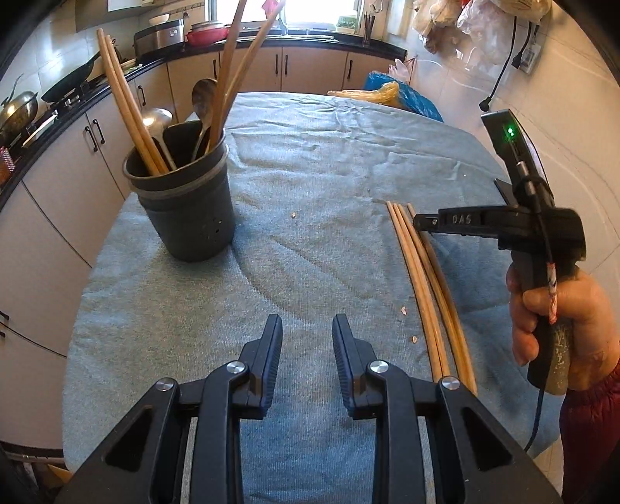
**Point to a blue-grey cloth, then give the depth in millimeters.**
(310, 162), 297 mm

